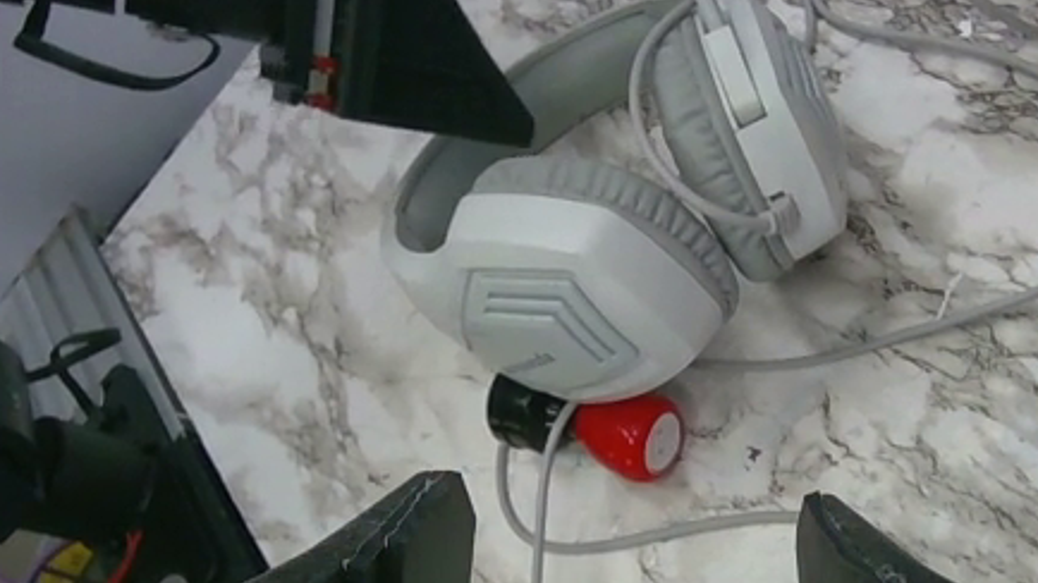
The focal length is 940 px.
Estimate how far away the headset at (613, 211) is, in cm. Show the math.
Real size ≈ 15.4 cm
Opposite edges: (485, 362), (777, 20)
Size in the image = sqrt((777 - 485)^2 + (362 - 20)^2) = 450 px
Distance = focal length * real size / size in the image = 940 * 15.4 / 450 = 32.2 cm
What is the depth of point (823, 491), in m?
0.347
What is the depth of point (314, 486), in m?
0.482
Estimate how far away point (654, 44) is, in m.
0.317
